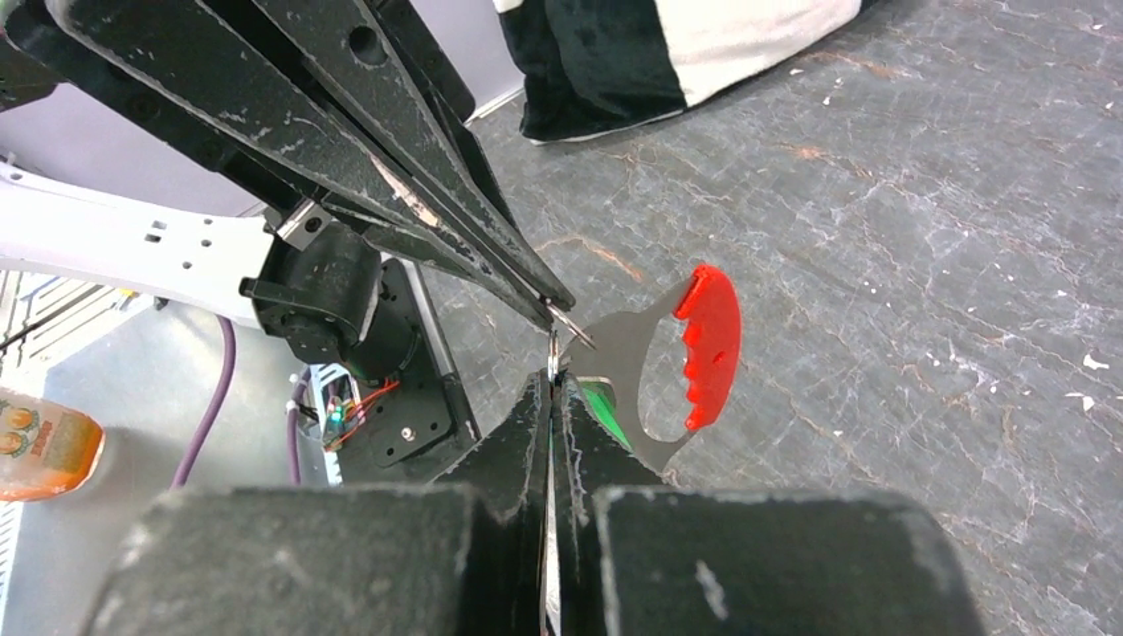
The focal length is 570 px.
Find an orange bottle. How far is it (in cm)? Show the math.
Location: (52, 437)
Opposite edges: (52, 403), (52, 496)
Span in pixels = 496 − 403 = 93 px
Real span ≈ 8.6 cm
Depth = focal length × real span / span in pixels = 570 × 8.6 / 93 = 52.7 cm
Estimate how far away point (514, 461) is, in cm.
8.8
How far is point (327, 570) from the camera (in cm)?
3.0
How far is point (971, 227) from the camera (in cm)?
38.1
